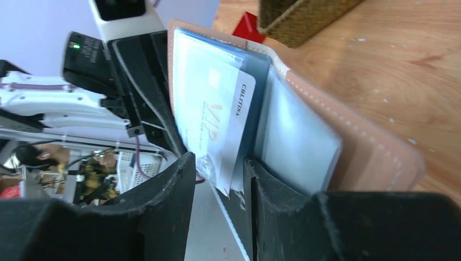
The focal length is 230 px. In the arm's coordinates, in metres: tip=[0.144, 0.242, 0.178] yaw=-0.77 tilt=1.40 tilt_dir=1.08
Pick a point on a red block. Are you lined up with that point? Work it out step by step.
Red block: at (244, 27)
Spot straight below the gripper: (365, 178)
Offset right in the image ≈ -0.162 m
Offset up in the image ≈ 0.318 m
Image right, in the arm's axes = (cos(yaw), sin(yaw)) = (cos(-0.77), sin(-0.77)) = (0.718, -0.696)
Image up, in the arm's axes = (-sin(yaw), cos(yaw)) = (0.696, 0.718)
Move = offset right × image right + offset up × image up = -0.162 × (0.718, -0.696) + 0.318 × (0.696, 0.718) = (0.105, 0.341) m
Target = tip + move = (0.144, 0.242) + (0.105, 0.341) = (0.249, 0.583) m
Distance to move = √(0.105² + 0.341²) = 0.357 m
Lined up (within 0.02 m)? 0.357 ≥ 0.02, so no
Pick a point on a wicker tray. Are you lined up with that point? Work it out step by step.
Wicker tray: at (293, 19)
Spot straight below the gripper: (365, 178)
Offset right in the image ≈ -0.020 m
Offset up in the image ≈ 0.197 m
Image right, in the arm's axes = (cos(yaw), sin(yaw)) = (cos(-0.77), sin(-0.77)) = (0.718, -0.696)
Image up, in the arm's axes = (-sin(yaw), cos(yaw)) = (0.696, 0.718)
Move = offset right × image right + offset up × image up = -0.020 × (0.718, -0.696) + 0.197 × (0.696, 0.718) = (0.123, 0.155) m
Target = tip + move = (0.144, 0.242) + (0.123, 0.155) = (0.267, 0.397) m
Distance to move = √(0.123² + 0.155²) = 0.198 m
Lined up (within 0.02 m)? 0.198 ≥ 0.02, so no
